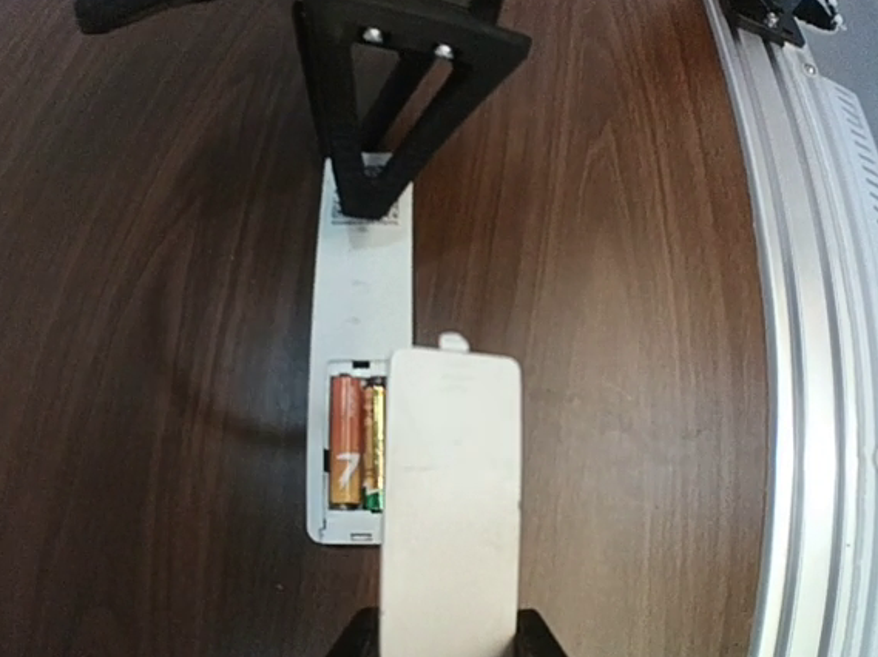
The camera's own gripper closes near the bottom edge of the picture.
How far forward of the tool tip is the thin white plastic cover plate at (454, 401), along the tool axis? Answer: I'd say 13mm.
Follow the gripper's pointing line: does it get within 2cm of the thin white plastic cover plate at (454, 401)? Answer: No.
